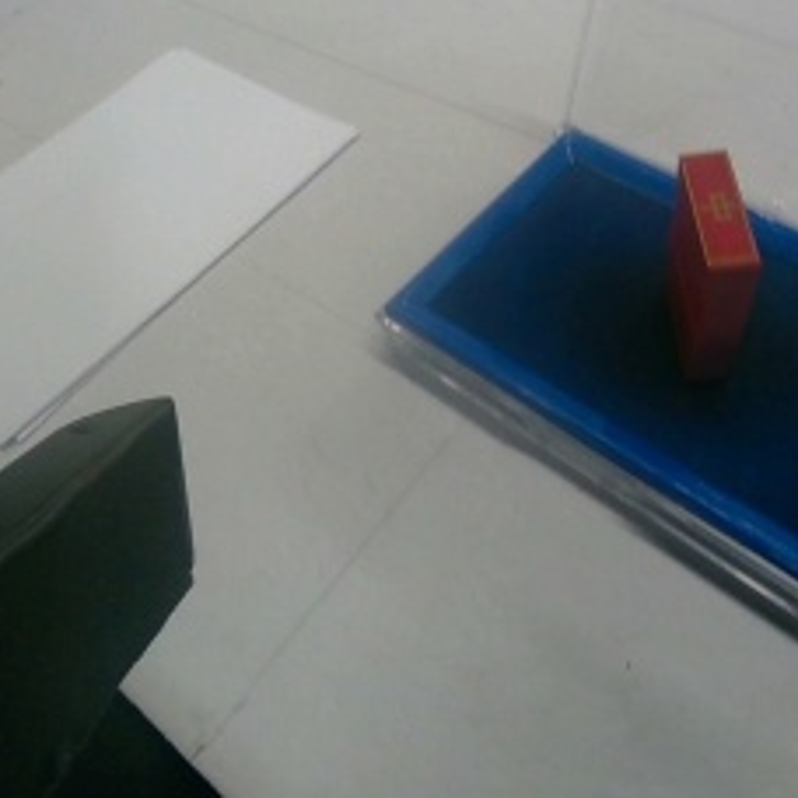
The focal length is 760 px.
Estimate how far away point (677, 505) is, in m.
0.171
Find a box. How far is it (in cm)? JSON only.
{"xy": [593, 432], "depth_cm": 17.8}
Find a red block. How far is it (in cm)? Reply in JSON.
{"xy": [712, 264], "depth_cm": 14.8}
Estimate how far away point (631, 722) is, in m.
0.160
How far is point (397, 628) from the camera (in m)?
0.177
